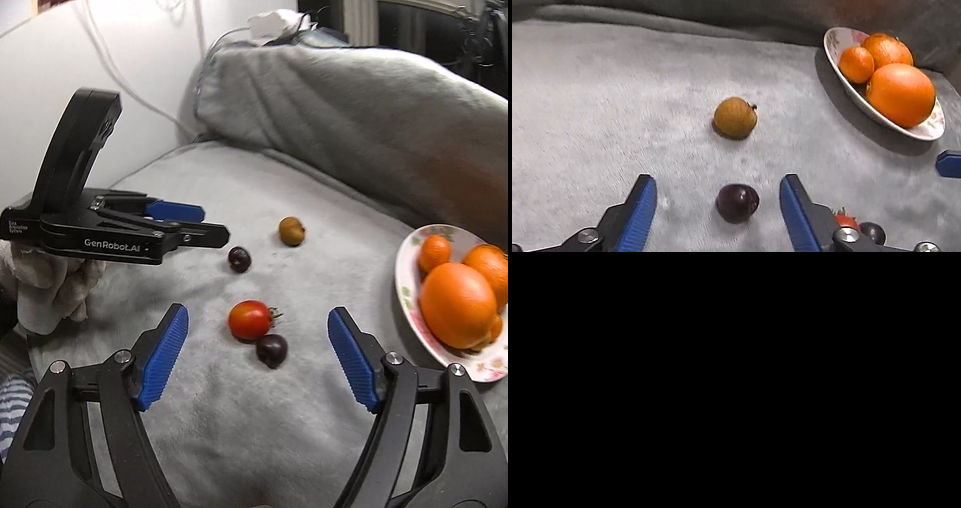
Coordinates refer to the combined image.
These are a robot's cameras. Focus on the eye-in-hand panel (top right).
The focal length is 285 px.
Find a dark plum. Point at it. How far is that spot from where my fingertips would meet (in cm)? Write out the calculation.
Where the fingertips would meet: at (718, 181), depth ~ 13.1 cm
Dark plum: at (736, 203), depth ~ 14.8 cm
Ahead = object depth - fingertip depth = 14.8 - 13.1 = 1.7 cm
Right of the fingertips ~ 1.0 cm
Down from the fingertips ~ 1.7 cm
Distance = sqrt(ahead**2 + right**2 + down**2) = sqrt(1.7**2 + 1.0**2 + 1.7**2) = 2.6 cm
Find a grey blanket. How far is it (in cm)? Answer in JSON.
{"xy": [539, 124], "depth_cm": 15.7}
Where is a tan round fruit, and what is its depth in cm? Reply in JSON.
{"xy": [736, 118], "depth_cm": 18.6}
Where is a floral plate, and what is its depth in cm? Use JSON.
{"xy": [844, 82], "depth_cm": 23.9}
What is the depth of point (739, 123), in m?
0.19
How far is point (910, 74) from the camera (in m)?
0.23
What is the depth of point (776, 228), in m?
0.16
